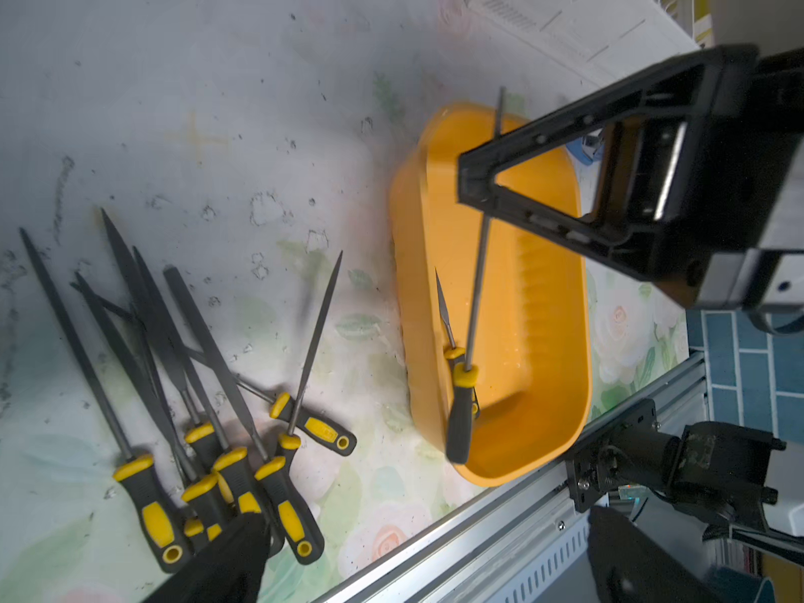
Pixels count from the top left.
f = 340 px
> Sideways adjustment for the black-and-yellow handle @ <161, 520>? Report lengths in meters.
left: 0.140
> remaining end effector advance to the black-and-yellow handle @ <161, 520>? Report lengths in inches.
2.0
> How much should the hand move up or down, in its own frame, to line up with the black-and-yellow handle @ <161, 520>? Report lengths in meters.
down: 0.080
